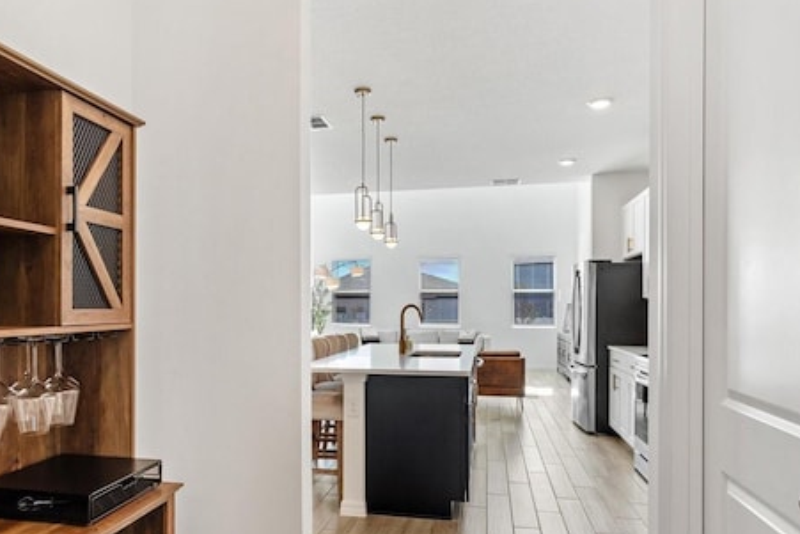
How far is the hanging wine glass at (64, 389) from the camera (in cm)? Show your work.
Opposite edges: (55, 340), (69, 426)
Physical span ≈ 22.8 cm
Apparent span = √((69 − 55)² + (426 − 340)²) = 87 px
Focal length ≈ 630 px
Distance from the camera = focal length × physical span ÷ apparent span = 630 × 22.8 ÷ 87 = 165.1 cm
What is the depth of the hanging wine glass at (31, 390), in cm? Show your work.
Opposite edges: (26, 345), (45, 433)
Physical span ≈ 22.1 cm
Apparent span = √((45 − 26)² + (433 − 345)²) = 90 px
Distance from the camera = focal length × physical span ÷ apparent span = 630 × 22.1 ÷ 90 = 154.7 cm
